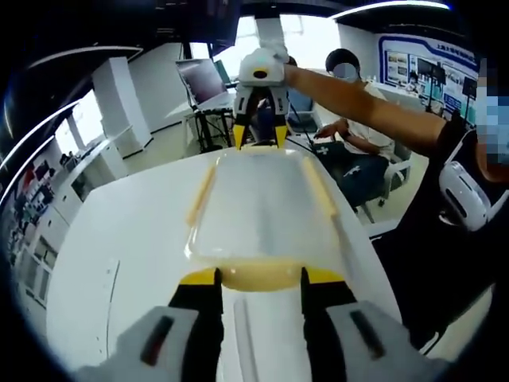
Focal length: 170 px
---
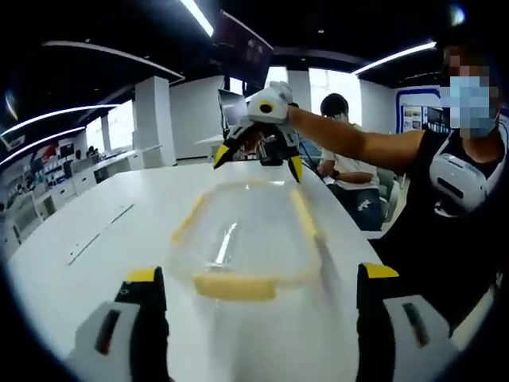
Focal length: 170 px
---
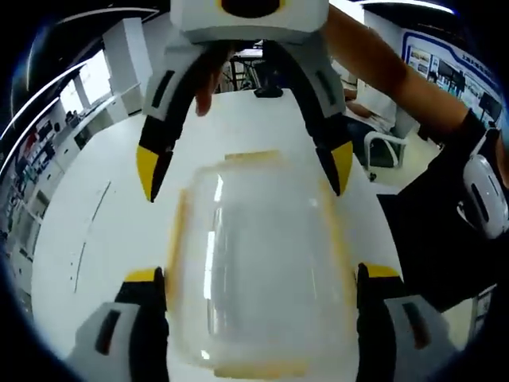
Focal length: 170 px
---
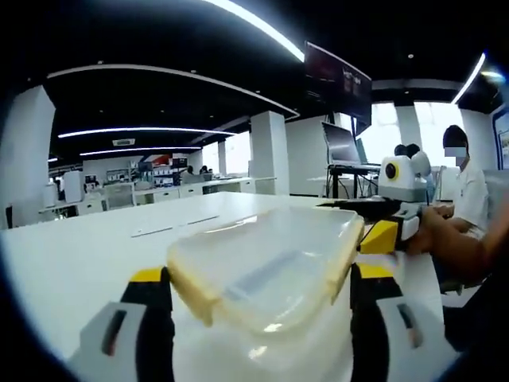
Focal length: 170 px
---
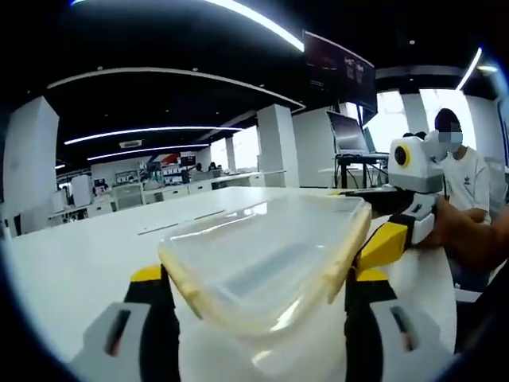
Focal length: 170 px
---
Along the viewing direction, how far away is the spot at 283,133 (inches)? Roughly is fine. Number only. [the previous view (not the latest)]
180
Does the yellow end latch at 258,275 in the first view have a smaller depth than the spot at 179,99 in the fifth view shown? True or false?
true
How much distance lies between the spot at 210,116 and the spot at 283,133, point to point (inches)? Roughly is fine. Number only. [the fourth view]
85
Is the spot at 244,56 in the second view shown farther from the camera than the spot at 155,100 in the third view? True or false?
true
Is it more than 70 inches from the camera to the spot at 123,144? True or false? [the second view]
true
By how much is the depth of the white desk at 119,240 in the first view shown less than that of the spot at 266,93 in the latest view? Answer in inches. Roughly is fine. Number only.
133
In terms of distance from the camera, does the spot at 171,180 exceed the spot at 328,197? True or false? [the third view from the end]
true
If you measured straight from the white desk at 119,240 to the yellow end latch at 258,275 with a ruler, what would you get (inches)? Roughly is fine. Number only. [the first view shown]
18
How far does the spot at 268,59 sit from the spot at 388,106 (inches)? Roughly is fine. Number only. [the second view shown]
207
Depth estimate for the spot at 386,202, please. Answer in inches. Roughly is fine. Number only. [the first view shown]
46
